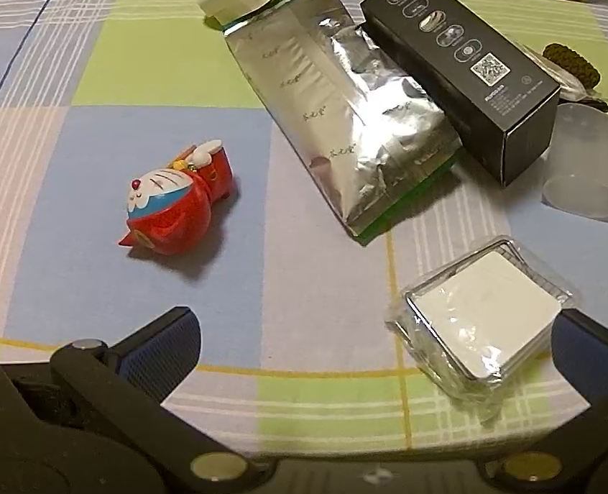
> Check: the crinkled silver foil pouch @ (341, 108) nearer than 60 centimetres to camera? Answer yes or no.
yes
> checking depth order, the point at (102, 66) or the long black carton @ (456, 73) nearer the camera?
the long black carton @ (456, 73)
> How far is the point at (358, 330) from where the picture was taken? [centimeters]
approx. 27.6 centimetres
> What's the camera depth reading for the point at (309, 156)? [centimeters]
approx. 30.9 centimetres
